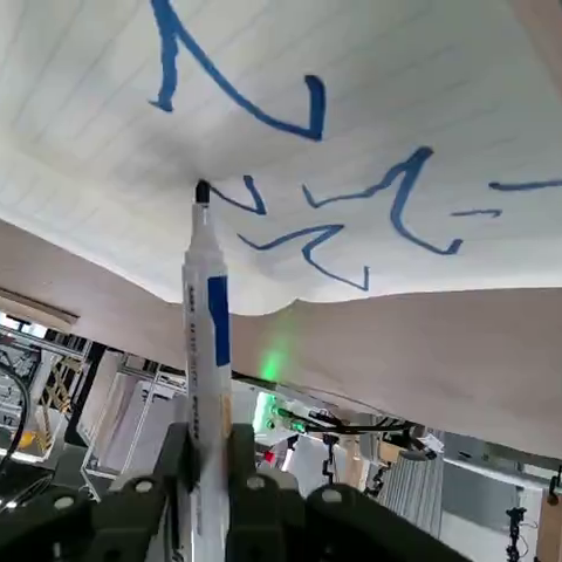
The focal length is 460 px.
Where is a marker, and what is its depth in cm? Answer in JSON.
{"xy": [205, 269], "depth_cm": 12.6}
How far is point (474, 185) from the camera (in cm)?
10.7
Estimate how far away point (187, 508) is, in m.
0.135
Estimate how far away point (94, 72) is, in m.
0.107
